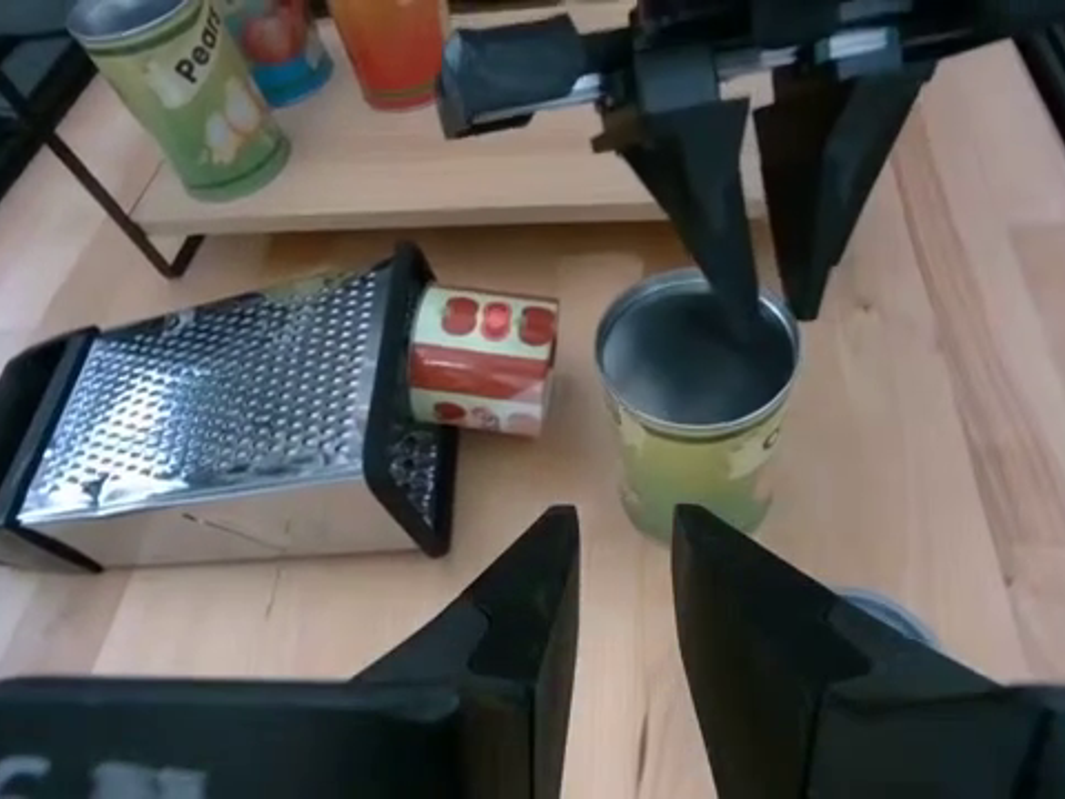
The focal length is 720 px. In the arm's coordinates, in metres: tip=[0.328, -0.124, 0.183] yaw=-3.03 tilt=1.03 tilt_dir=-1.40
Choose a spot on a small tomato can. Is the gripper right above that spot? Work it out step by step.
Small tomato can: at (482, 354)
Spot straight below the gripper: (635, 788)
Error right in the image ~ -0.053 m
Error up in the image ~ 0.149 m
Image right, in the arm's axes = (cos(yaw), sin(yaw)) = (cos(-3.03), sin(-3.03)) = (-0.994, -0.111)
Image up, in the arm's axes = (-sin(yaw), cos(yaw)) = (0.111, -0.994)
Move = error right * image right + error up * image up = -0.053 * (-0.994, -0.111) + 0.149 * (0.111, -0.994) = (0.069, -0.142) m
Target = tip + move = (0.328, -0.124) + (0.069, -0.142) = (0.397, -0.266) m
Distance to move = sqrt(0.069**2 + (-0.142)**2) = 0.158 m
Lined up (within 0.02 m)? 0.158 >= 0.02, so no
